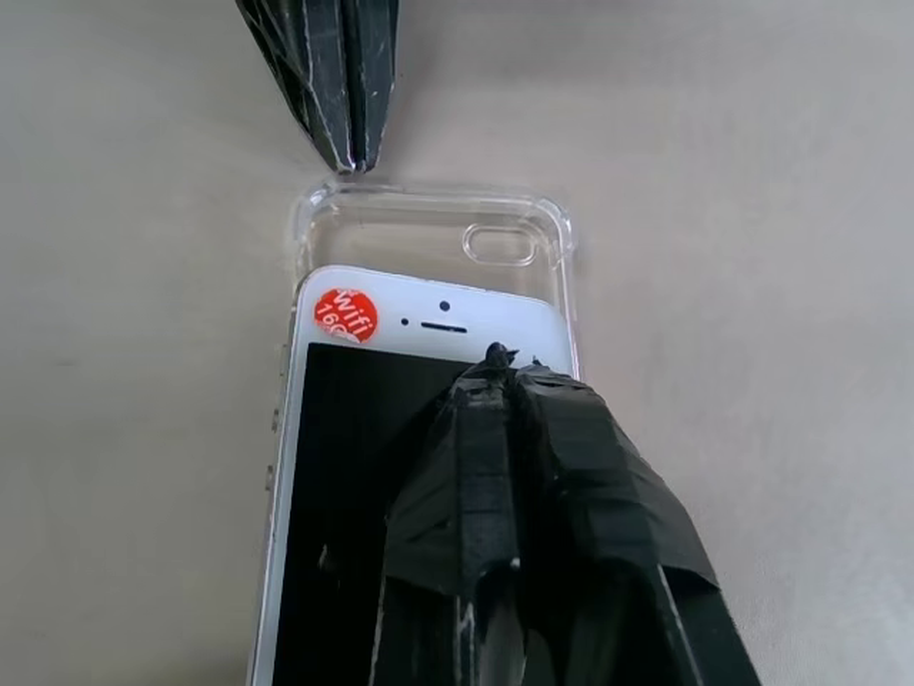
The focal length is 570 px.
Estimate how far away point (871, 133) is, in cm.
13.8
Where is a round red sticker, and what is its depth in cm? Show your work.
Position in the image: (346, 313)
Opposite edges: (315, 303), (377, 321)
Size in the image = √((377 - 315)² + (321 - 303)²) = 65 px
Physical size ≈ 1.1 cm
Depth = focal length · physical size / size in the image = 570 · 1.1 / 65 = 9.6 cm
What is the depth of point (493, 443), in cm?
7.0
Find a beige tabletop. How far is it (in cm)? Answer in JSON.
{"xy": [743, 215], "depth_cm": 12.9}
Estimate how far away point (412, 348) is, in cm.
10.1
